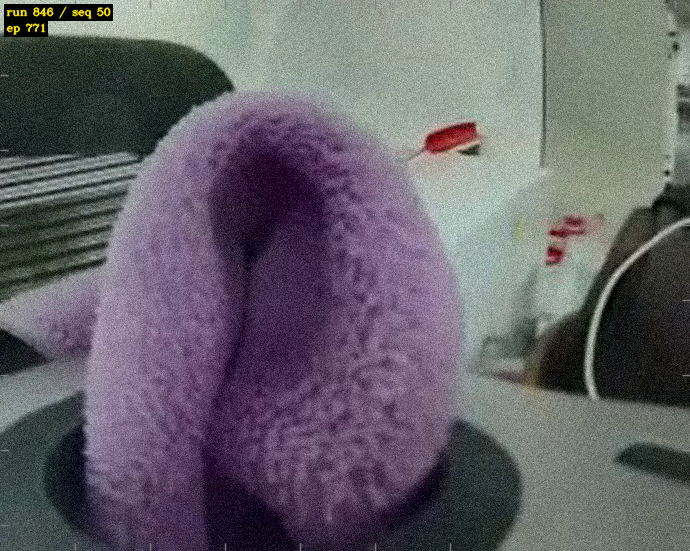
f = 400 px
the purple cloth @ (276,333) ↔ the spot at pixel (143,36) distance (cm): 79.0
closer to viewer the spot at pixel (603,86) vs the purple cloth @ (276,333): purple cloth @ (276,333)
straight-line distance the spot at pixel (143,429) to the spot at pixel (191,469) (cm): 1.3
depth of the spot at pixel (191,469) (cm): 7.7
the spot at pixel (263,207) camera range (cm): 7.9
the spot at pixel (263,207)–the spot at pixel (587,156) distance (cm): 160.9
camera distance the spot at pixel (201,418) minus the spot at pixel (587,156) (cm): -129.4
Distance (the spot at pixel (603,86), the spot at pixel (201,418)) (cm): 161.7
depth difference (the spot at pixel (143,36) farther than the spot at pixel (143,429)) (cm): 53.8
